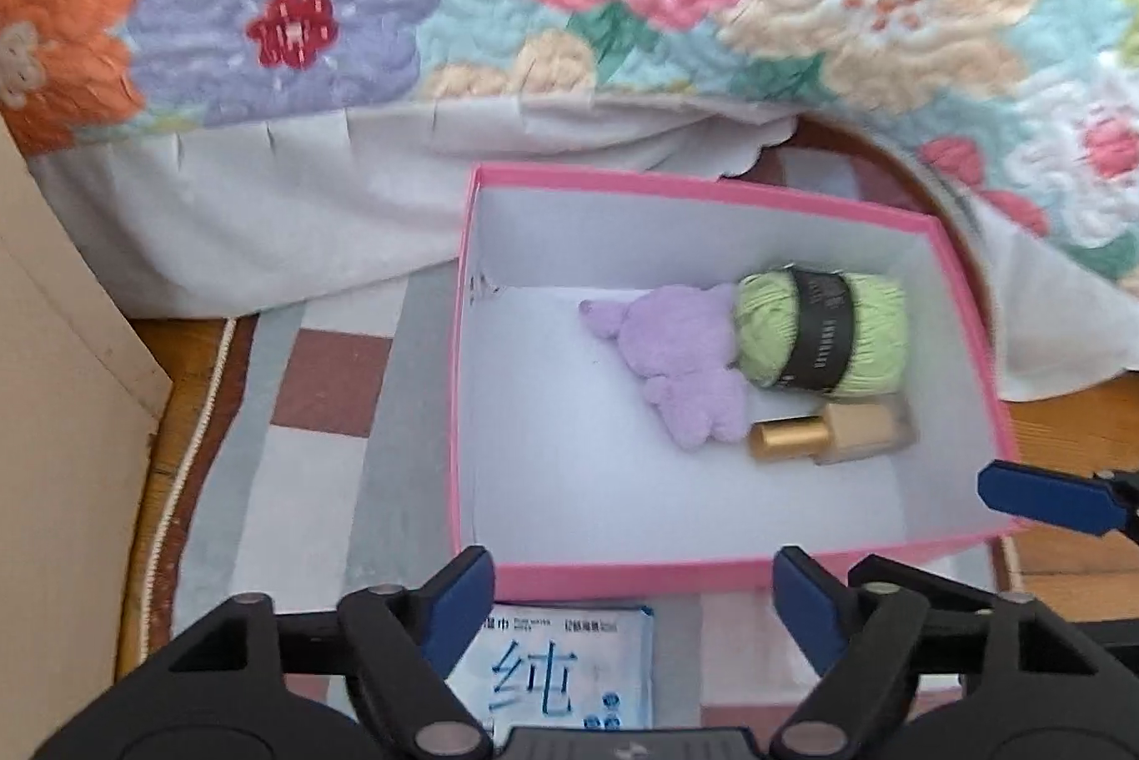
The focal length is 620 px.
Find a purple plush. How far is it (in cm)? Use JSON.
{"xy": [674, 336], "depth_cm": 36.0}
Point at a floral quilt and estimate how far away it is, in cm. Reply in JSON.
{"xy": [1086, 62], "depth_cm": 21.3}
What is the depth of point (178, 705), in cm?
5.5
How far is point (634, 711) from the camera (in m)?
0.280
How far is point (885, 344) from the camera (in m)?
0.350
